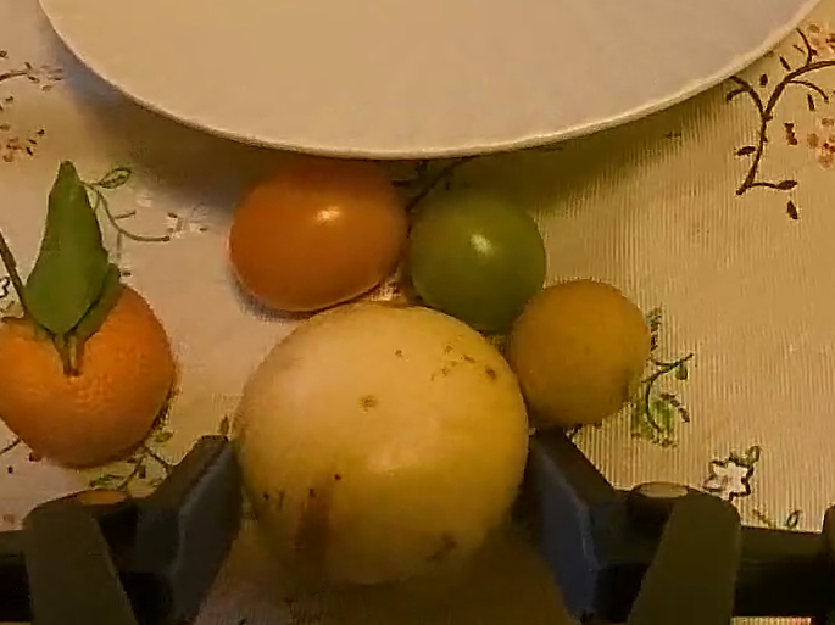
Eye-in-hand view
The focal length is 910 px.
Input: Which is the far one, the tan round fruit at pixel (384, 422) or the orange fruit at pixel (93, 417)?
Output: the orange fruit
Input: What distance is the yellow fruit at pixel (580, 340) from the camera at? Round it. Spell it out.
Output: six inches
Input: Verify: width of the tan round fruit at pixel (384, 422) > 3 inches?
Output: no
